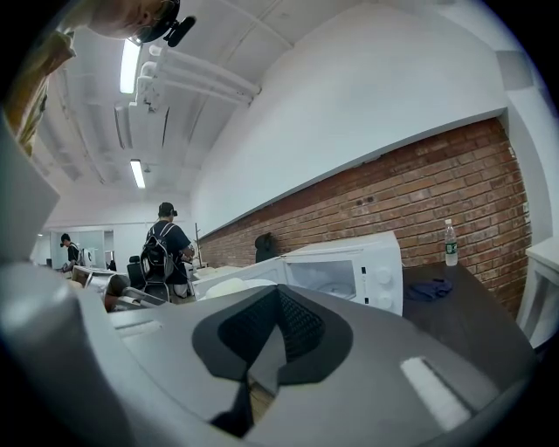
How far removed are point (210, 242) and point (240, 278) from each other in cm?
289.0

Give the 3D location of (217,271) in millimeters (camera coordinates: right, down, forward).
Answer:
(-880, 720, 1654)

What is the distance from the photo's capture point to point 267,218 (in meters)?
1.386

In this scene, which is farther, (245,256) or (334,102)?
(245,256)

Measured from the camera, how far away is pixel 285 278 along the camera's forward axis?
1.784 feet

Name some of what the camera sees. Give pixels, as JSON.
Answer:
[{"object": "microwave", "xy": [349, 271]}]

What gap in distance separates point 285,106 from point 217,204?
5.543ft

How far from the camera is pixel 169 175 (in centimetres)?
283.8

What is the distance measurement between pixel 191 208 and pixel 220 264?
239.7cm

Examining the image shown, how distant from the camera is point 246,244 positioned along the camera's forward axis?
171.7 cm

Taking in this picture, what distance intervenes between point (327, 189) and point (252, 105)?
142.3 centimetres

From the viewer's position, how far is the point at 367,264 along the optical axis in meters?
0.309

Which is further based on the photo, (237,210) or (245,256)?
(245,256)

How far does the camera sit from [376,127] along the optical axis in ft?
1.772

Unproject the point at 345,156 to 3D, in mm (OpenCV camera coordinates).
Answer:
(381, -373, 689)

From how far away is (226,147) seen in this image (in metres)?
1.774

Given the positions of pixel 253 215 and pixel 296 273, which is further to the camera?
pixel 253 215

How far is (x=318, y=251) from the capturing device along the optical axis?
47.1 cm
